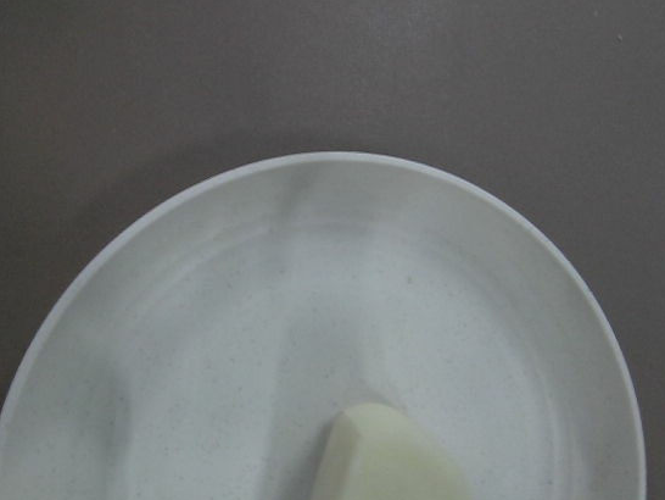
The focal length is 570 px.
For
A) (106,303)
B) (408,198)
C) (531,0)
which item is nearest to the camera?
(106,303)

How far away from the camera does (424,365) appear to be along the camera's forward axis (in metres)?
0.203

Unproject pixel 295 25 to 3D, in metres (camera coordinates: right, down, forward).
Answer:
(-0.014, -0.082, 0.205)

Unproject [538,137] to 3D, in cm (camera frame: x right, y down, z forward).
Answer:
(8.2, -4.5, 22.8)

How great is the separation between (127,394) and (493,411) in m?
0.127

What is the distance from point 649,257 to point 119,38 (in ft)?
0.726

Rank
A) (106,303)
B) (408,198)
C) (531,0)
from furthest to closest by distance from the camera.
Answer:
(531,0) > (408,198) > (106,303)

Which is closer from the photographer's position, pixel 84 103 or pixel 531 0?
pixel 84 103

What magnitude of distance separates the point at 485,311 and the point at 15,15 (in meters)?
0.188

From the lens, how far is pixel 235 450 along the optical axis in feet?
0.598

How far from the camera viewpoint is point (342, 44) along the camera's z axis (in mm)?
209

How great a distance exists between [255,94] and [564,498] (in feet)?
0.593

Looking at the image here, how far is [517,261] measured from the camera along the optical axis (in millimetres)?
202

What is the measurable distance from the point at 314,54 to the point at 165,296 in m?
0.102

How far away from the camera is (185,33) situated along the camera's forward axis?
0.637ft

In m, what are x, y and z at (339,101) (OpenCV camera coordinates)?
(0.002, -0.054, 0.207)

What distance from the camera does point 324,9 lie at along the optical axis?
20.9 centimetres

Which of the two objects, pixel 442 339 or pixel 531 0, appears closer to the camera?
pixel 442 339

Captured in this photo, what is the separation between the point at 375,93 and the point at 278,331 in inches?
3.73

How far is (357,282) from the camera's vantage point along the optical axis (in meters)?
0.198

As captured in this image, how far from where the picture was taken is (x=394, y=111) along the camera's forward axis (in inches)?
8.37

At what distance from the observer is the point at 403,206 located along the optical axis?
194 mm
